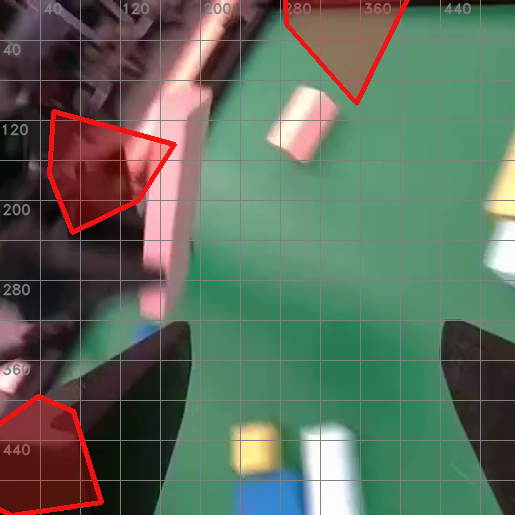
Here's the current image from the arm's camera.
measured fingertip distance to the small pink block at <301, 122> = 34 cm.
